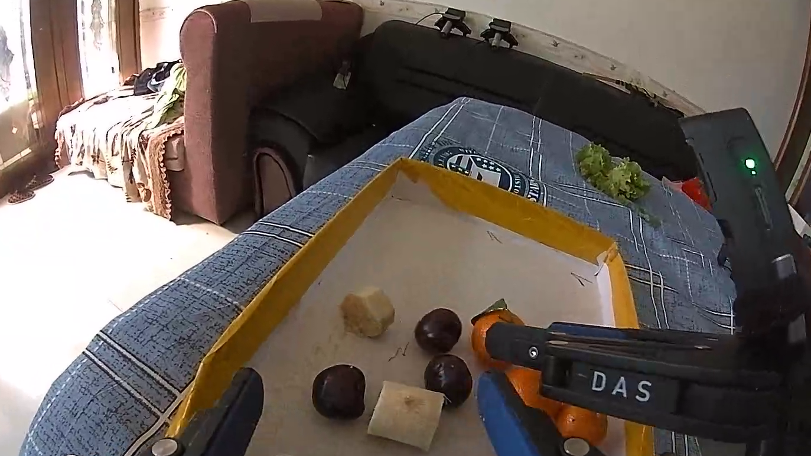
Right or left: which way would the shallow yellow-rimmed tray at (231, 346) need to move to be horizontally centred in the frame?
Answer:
Right.
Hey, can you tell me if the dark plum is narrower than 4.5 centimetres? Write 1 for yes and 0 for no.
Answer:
1
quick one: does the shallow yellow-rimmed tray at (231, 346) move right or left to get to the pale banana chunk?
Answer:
Right.
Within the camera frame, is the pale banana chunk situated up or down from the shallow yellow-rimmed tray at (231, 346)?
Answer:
Down.
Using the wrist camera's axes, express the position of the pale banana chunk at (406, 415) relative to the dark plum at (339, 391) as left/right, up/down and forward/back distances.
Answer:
Right 3.1 centimetres, down 0.8 centimetres and back 1.2 centimetres.
